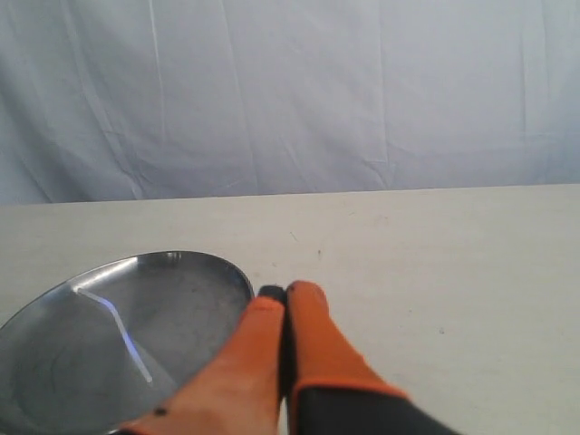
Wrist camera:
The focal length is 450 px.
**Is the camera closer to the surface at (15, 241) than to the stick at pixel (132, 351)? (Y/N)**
N.

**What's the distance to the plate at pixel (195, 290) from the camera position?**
About 49.8 cm.

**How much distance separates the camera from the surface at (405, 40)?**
About 70.3 cm.

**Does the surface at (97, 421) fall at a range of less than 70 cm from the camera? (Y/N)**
Y.

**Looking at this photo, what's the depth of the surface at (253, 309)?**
About 9.8 cm.

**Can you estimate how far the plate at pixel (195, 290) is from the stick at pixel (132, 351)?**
About 9.5 cm.

